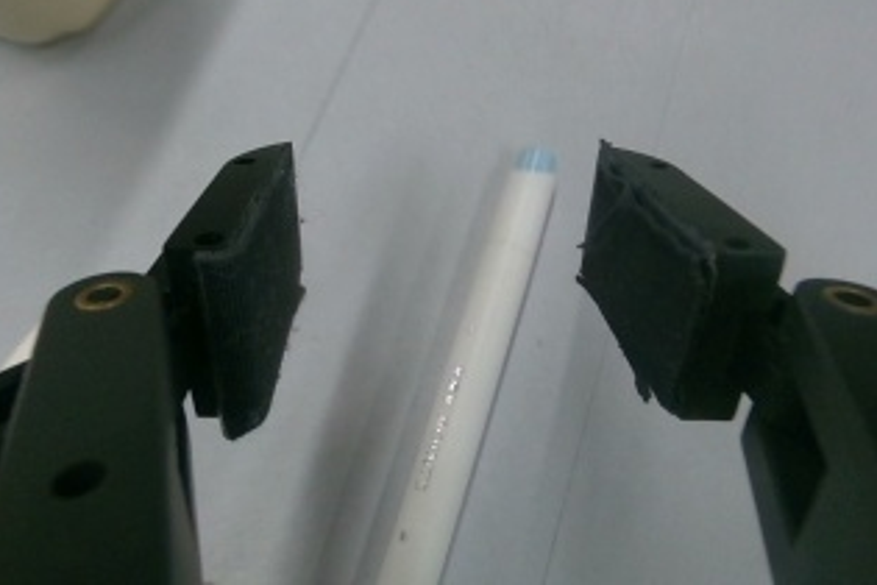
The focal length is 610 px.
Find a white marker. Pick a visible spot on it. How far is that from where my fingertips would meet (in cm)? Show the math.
Where the fingertips would meet: at (430, 224), depth: about 10.8 cm
White marker: at (441, 472), depth: about 13.3 cm
Forward = object depth - fingertip depth = 13.3 - 10.8 = 2.5 cm
Right of the fingertips: about 0.4 cm
Down from the fingertips: about 5.3 cm
Straight-line distance = sqrt(forward^2 + right^2 + down^2) = sqrt(2.5^2 + 0.4^2 + 5.3^2) = 5.9 cm
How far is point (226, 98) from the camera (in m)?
0.170
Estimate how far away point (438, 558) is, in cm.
13.1
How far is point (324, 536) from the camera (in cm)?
13.6
